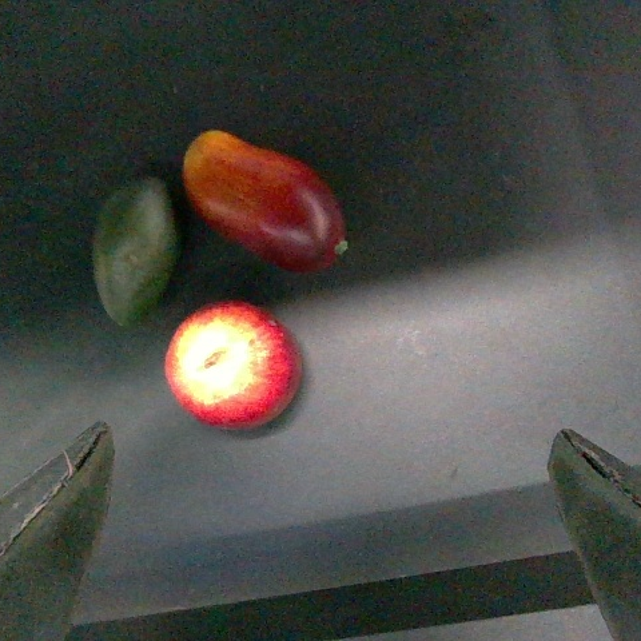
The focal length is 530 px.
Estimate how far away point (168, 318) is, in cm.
36.7
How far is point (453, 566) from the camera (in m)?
0.324
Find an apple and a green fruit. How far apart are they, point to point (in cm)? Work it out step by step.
Apple: pixel (231, 359), depth ≈ 29.2 cm
Green fruit: pixel (136, 233), depth ≈ 33.0 cm
Difference across the image ≈ 9.9 cm
Depth difference = 33.0 - 29.2 = 3.8 cm
Total distance = sqrt(difference across the image^2 + depth difference^2) = sqrt(9.9^2 + 3.8^2) = 10.6 cm
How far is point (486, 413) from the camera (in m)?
0.330
